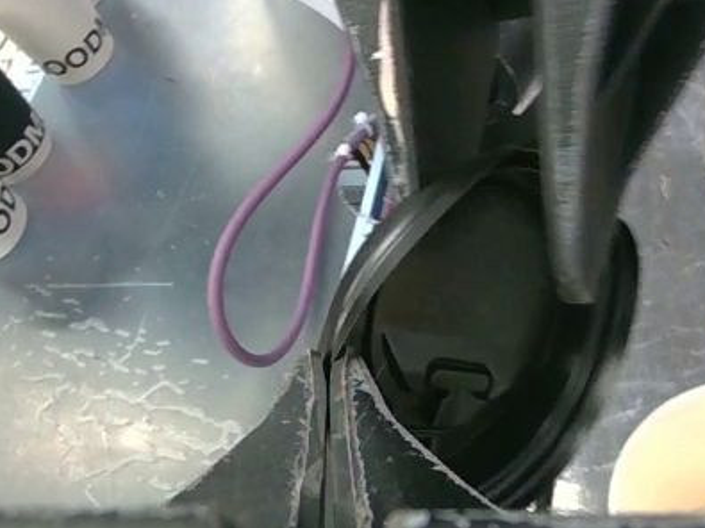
<question>i need the depth for the lid at 488,363
[metres]</question>
<answer>That's 0.171 metres.</answer>
<question>Say which is nearer to the lens: the spot at 168,189 or the spot at 618,300.</question>
<answer>The spot at 618,300 is in front.</answer>
<question>How far back from the lens is the spot at 111,50 (metres)?</question>
<answer>Estimated at 0.666 metres.</answer>
